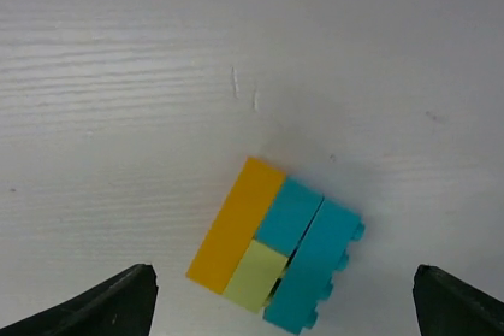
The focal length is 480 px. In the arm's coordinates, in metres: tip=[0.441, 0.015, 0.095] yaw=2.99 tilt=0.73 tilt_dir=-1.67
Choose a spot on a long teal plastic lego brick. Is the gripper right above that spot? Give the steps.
Long teal plastic lego brick: at (306, 283)
Going straight down, the gripper lands at: (291, 237)
Error right in the picture ≈ 0.006 m
Error up in the picture ≈ -0.020 m
Picture right, in the arm's axes = (cos(yaw), sin(yaw)) = (cos(2.99), sin(2.99)) = (-0.989, 0.151)
Picture up, in the arm's axes = (-sin(yaw), cos(yaw)) = (-0.151, -0.989)
Move = error right × picture right + error up × picture up = 0.006 × (-0.989, 0.151) + (-0.020) × (-0.151, -0.989) = (-0.003, 0.021) m
Target = tip + move = (0.441, 0.015) + (-0.003, 0.021) = (0.438, 0.036) m
Length of the move = √((-0.003)² + 0.021²) = 0.021 m
Lined up (within 0.02 m)? 0.021 ≥ 0.02, so no
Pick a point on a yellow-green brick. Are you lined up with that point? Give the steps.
Yellow-green brick: at (260, 267)
Going straight down, the gripper lands at: (291, 237)
Error right in the picture ≈ -0.014 m
Error up in the picture ≈ -0.013 m
Picture right, in the arm's axes = (cos(yaw), sin(yaw)) = (cos(2.99), sin(2.99)) = (-0.989, 0.151)
Picture up, in the arm's axes = (-sin(yaw), cos(yaw)) = (-0.151, -0.989)
Move = error right × picture right + error up × picture up = -0.014 × (-0.989, 0.151) + (-0.013) × (-0.151, -0.989) = (0.016, 0.011) m
Target = tip + move = (0.441, 0.015) + (0.016, 0.011) = (0.457, 0.026) m
Length of the move = √(0.016² + 0.011²) = 0.019 m
Lined up (within 0.02 m)? 0.019 < 0.02, so yes
